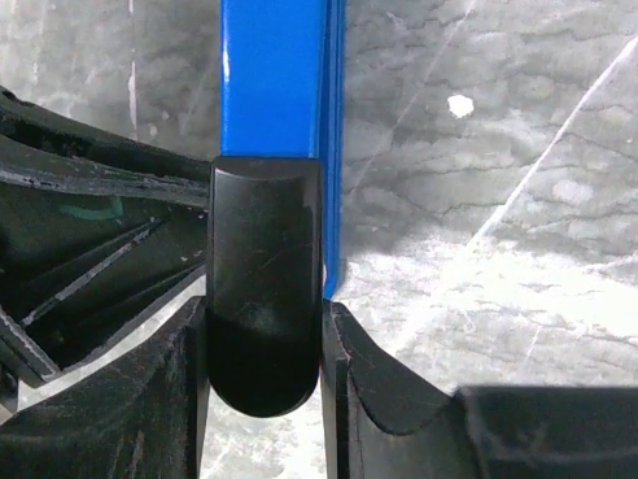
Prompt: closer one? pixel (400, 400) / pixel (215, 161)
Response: pixel (400, 400)

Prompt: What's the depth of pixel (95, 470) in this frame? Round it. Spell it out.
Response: six centimetres

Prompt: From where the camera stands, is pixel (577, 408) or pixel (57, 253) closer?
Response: pixel (577, 408)

